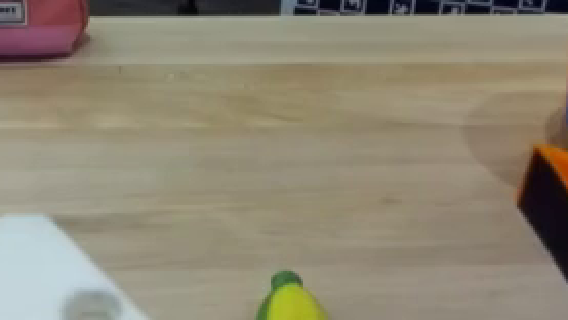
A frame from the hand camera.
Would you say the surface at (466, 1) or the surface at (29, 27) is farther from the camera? The surface at (466, 1)
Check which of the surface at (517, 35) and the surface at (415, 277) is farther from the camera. The surface at (517, 35)
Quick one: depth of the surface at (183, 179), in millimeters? 472 mm
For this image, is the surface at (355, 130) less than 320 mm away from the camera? No
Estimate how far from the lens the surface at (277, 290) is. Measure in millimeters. 360 mm
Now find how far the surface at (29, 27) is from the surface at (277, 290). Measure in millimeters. 332 mm
